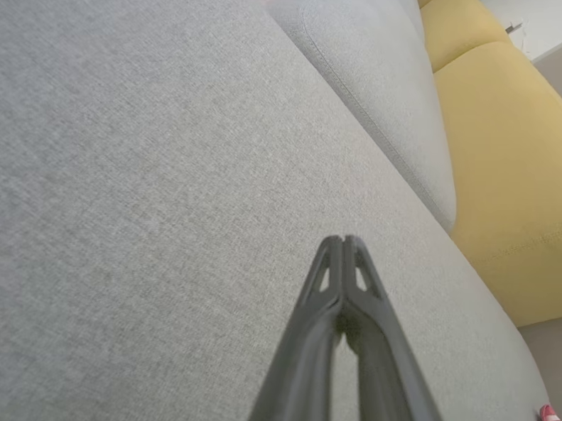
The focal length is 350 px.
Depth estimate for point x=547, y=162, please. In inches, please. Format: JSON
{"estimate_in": 27.9}
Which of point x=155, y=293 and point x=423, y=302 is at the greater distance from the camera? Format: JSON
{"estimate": "point x=423, y=302"}
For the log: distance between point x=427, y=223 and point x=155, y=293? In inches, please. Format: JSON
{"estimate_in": 14.3}
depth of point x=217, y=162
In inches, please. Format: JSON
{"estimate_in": 8.3}
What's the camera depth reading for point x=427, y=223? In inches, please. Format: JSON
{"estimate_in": 16.9}
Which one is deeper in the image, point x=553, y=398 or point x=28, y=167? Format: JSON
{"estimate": "point x=553, y=398"}
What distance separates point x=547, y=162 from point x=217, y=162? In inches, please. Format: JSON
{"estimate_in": 32.4}
